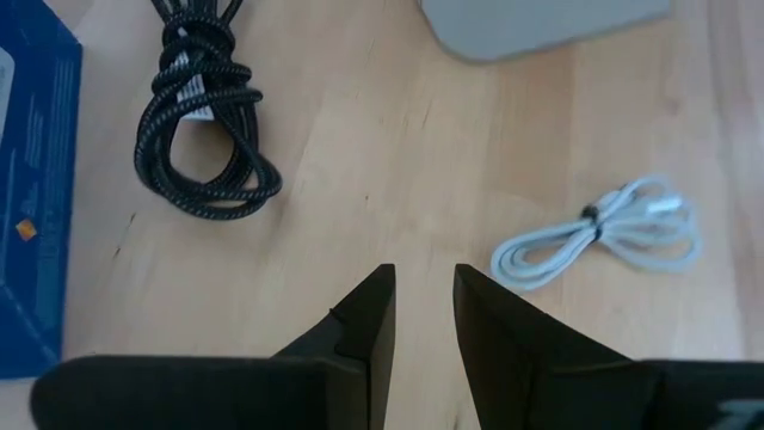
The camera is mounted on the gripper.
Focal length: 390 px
In end-effector terms, how much left/right and up/down until the tool tip points at the blue box at column 41, row 49, in metres? Roughly is fine. Digits only. Use signs: + is right and up. -> -0.17, 0.07
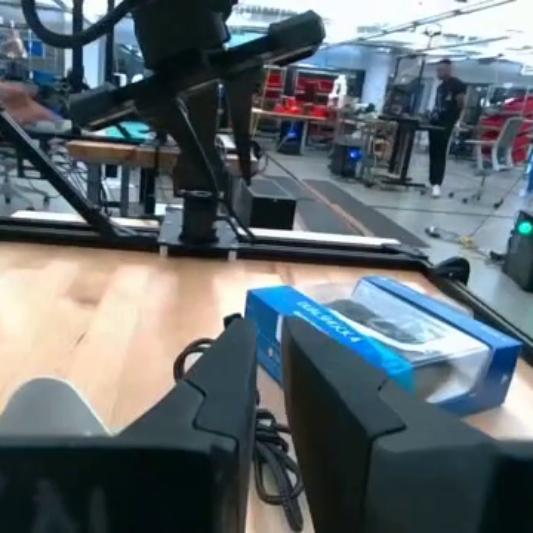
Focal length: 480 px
In end-effector terms, how much left/right and up/down until the tool tip points at the blue box at column 446, row 356, in metres? Roughly is fine. Digits only. Positive means right and up. -> 0.18, -0.16
